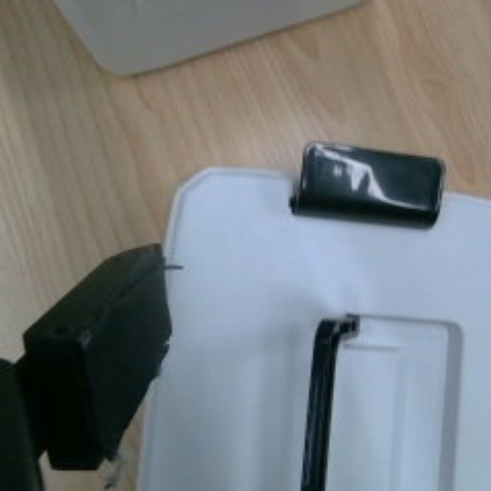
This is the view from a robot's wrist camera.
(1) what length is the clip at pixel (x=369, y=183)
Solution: 6.4 centimetres.
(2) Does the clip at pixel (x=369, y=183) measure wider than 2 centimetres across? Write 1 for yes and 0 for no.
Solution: 1
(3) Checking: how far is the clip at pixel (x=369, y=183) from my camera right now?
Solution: Around 19.9 centimetres.
